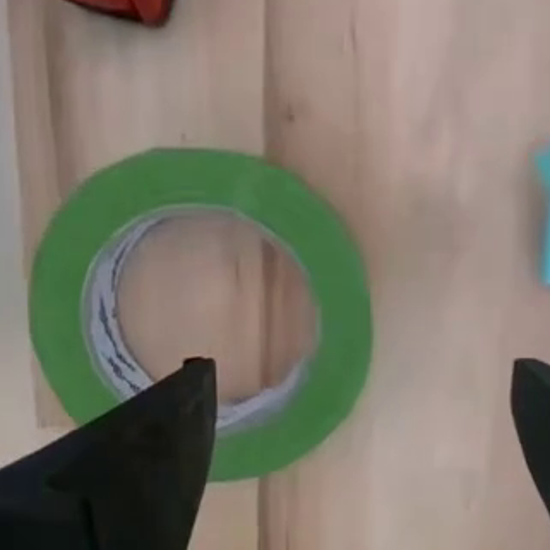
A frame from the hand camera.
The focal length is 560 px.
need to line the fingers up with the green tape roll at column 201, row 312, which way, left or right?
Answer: left
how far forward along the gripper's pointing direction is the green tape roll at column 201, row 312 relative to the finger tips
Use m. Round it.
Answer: about 0.10 meters
